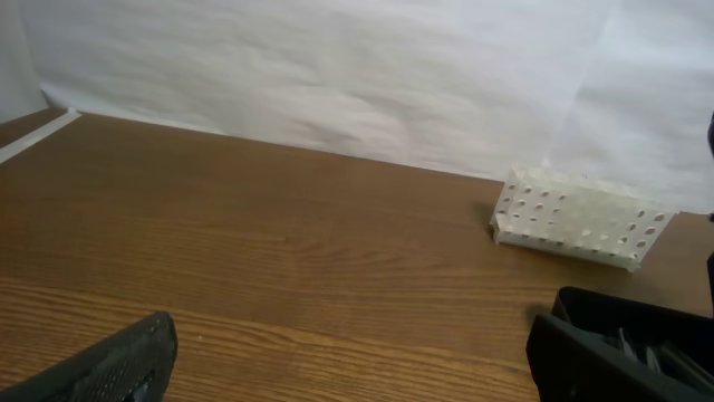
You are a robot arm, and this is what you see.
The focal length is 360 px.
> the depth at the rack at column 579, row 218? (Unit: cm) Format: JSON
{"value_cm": 45}
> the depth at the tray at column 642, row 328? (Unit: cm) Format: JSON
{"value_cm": 34}
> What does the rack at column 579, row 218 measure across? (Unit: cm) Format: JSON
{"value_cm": 10}
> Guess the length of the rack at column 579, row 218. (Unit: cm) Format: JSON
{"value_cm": 20}
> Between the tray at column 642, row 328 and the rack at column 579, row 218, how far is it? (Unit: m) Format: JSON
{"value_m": 0.15}
